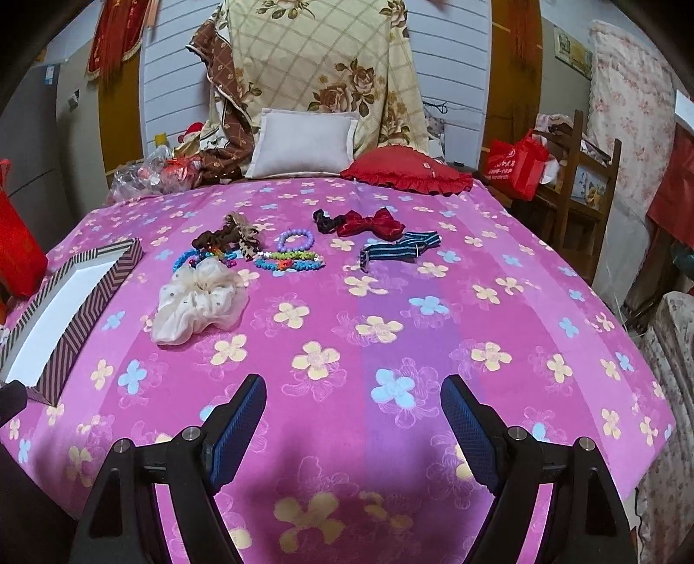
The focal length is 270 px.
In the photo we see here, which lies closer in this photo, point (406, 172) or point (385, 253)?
point (385, 253)

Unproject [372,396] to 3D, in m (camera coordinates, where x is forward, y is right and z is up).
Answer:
(0.204, 0.019, -0.070)

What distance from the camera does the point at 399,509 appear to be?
0.443 feet

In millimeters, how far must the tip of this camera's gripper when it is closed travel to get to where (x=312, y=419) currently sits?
79

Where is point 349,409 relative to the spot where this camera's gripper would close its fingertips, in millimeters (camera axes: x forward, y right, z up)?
(65, -1, -41)

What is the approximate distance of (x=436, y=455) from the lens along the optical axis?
164 millimetres

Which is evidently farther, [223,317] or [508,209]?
[508,209]

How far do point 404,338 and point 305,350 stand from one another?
0.094m

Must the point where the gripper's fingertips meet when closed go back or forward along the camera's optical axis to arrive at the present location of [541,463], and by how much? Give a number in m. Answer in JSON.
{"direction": "back", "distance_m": 0.080}

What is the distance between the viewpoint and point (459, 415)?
0.087 m

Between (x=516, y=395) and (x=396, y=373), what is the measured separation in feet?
0.382

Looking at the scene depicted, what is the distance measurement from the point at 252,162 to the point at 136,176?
1.716ft

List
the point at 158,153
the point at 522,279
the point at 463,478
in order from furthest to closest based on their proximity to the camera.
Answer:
the point at 158,153 > the point at 522,279 > the point at 463,478

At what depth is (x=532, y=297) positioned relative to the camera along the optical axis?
0.317m

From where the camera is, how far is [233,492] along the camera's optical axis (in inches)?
5.38

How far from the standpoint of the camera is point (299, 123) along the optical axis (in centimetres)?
89.0

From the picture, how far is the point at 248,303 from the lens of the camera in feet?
0.939

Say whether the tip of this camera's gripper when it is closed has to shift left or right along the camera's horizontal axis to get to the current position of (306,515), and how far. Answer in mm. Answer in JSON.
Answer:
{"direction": "left", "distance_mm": 28}

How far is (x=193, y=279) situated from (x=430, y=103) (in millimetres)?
1248

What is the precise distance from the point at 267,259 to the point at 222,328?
0.465ft

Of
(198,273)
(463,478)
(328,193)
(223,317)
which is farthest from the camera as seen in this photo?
(328,193)

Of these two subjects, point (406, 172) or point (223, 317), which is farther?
point (406, 172)

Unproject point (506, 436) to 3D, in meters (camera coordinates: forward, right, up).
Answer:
(0.064, 0.048, -0.039)

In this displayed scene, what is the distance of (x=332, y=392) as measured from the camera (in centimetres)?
20.6

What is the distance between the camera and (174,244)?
1.320 feet

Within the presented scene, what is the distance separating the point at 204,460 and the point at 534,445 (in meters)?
0.096

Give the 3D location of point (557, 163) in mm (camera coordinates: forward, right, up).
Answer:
(785, 932, 647)
